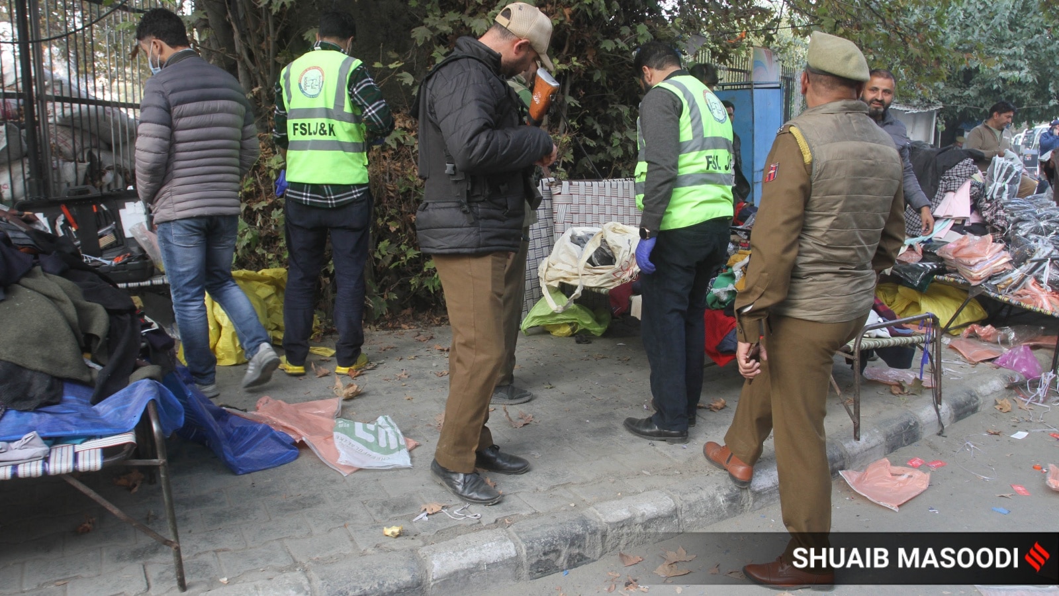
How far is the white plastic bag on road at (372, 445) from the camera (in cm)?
389.3
